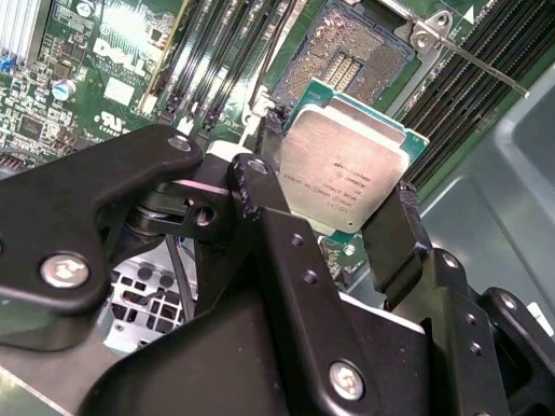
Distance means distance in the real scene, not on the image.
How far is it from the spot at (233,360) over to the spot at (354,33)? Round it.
about 18 cm
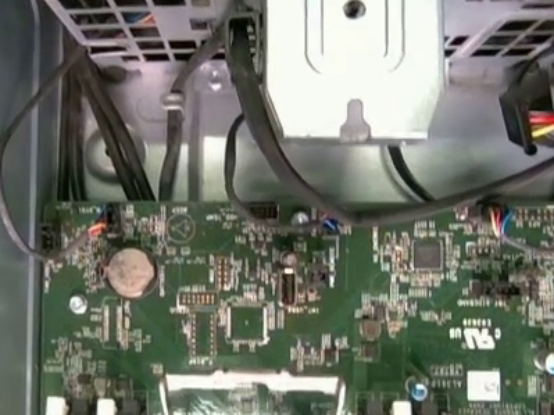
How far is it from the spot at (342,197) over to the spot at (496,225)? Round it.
about 6 cm
